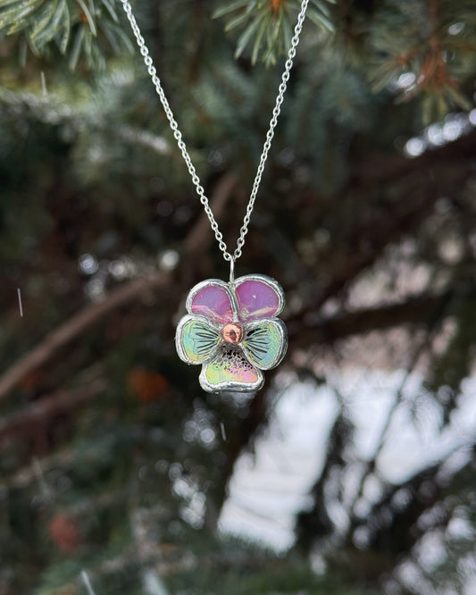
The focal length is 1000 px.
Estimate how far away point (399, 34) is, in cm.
22.7
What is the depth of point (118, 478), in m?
0.321
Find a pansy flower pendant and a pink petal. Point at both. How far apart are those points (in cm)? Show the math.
Pansy flower pendant: pixel (233, 331), depth ≈ 23.8 cm
Pink petal: pixel (230, 372), depth ≈ 23.4 cm
Offset in the image plane ≈ 0.9 cm
Depth offset = 23.8 - 23.4 = 0.4 cm
Distance = √(offset in the image plane² + depth offset²) = √(0.9² + 0.4²) = 1.0 cm
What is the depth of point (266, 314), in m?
0.240
